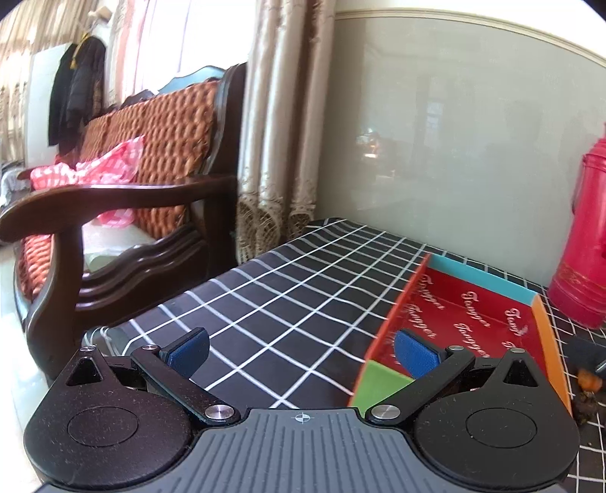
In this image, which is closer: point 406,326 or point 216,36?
point 406,326
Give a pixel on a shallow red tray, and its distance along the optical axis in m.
465,314, 0.31 metres
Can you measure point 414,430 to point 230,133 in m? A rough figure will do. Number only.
0.72
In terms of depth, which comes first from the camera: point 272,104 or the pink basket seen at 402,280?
can't see any pink basket
